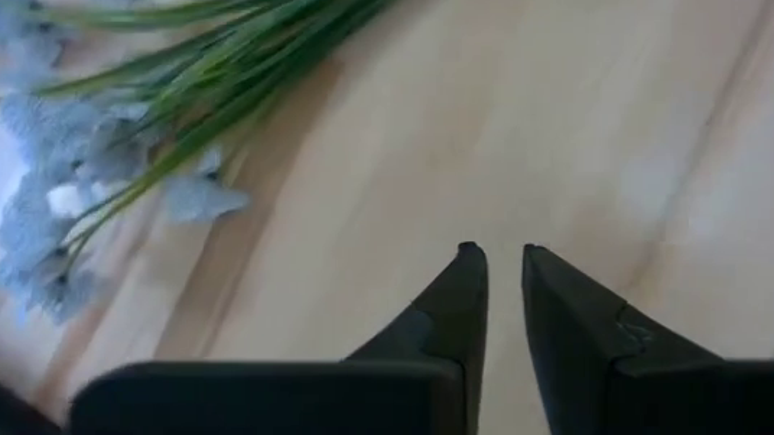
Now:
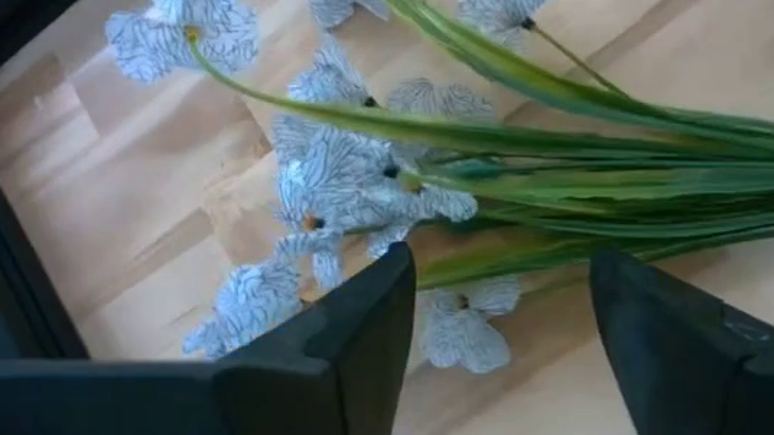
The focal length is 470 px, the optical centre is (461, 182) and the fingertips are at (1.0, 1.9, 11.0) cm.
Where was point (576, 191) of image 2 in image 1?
[207, 66]
